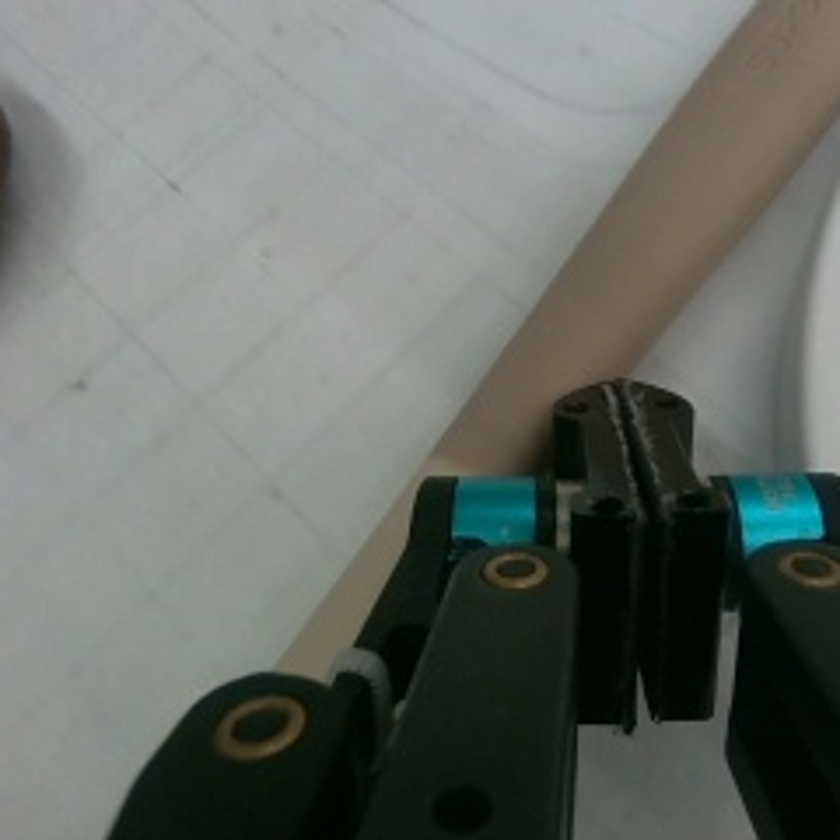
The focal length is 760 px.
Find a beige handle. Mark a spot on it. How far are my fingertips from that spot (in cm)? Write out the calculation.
Where the fingertips would meet: at (596, 463), depth ≈ 11.2 cm
Beige handle: at (761, 106), depth ≈ 10.2 cm
Forward = object depth - fingertip depth = 10.2 - 11.2 = -1.0 cm
Right of the fingertips ≈ 2.1 cm
Down from the fingertips ≈ -4.9 cm
Distance = sqrt(forward^2 + right^2 + down^2) = sqrt((-1.0)^2 + 2.1^2 + (-4.9)^2) = 5.4 cm
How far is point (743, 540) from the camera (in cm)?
7.5
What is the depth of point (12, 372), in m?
0.130
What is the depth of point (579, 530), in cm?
7.1
